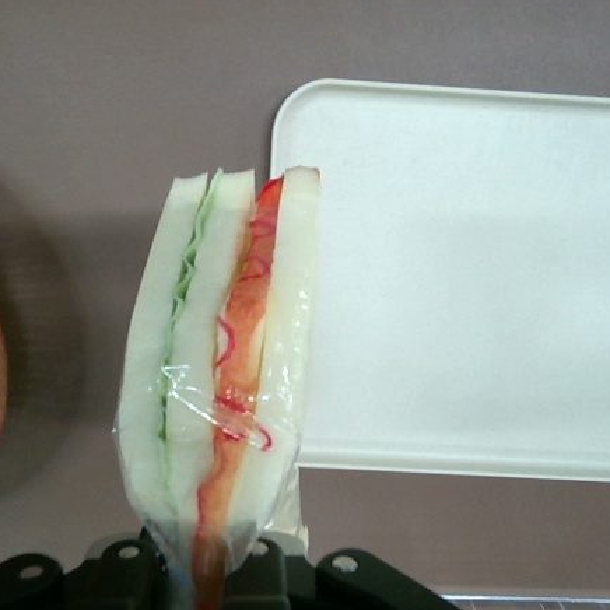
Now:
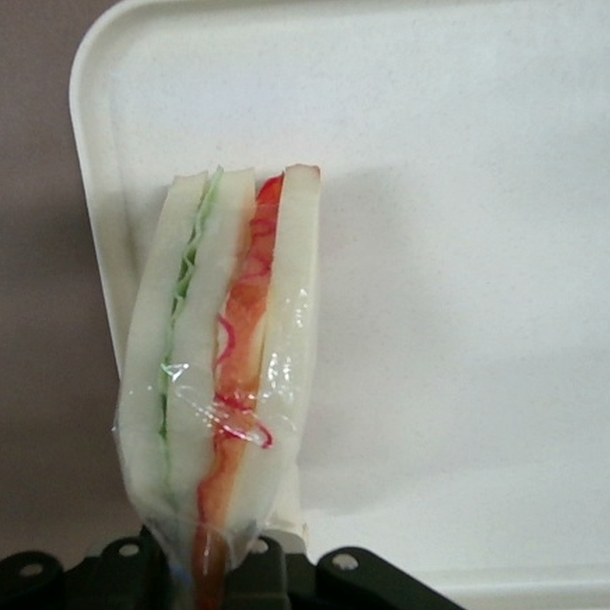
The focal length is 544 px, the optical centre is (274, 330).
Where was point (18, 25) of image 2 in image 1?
[246, 80]
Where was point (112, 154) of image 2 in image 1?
[285, 159]
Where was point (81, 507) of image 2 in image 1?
hidden
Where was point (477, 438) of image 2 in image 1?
[466, 358]
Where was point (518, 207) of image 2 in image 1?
[506, 221]
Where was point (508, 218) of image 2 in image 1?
[500, 227]
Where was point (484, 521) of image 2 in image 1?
[463, 413]
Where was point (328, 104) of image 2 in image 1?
[410, 149]
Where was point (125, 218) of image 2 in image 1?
hidden
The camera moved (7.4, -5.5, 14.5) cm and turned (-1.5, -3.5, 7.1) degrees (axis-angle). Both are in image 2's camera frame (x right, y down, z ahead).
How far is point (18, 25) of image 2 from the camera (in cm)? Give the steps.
Match in image 1: (246, 80)
Lens distortion: small
Corrected for the turn = (246, 80) rotated by (1.5, 3.5, -7.1) degrees = (247, 67)
Shift in x = 247 - 18 = 229 px
Pixels from centre = 247 - 274 = -27 px
Depth = (focal length * move right - pixels from centre * move ahead) / shift = (544 * 7.4 - (-27) * 14.5) / 229 = (4025.6 - (-391.5)) / 229 = 4417.1 / 229 = 19.3 cm
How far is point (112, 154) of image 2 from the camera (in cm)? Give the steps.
Match in image 1: (285, 159)
Lens distortion: small
Corrected for the turn = (285, 159) rotated by (1.5, 3.5, -7.1) degrees = (296, 141)
Shift in x = 296 - 112 = 184 px
Pixels from centre = 296 - 274 = 22 px
Depth = (focal length * move right - pixels from centre * move ahead) / shift = (544 * 7.4 - 22 * 14.5) / 184 = (4025.6 - 319) / 184 = 3706.6 / 184 = 20.1 cm
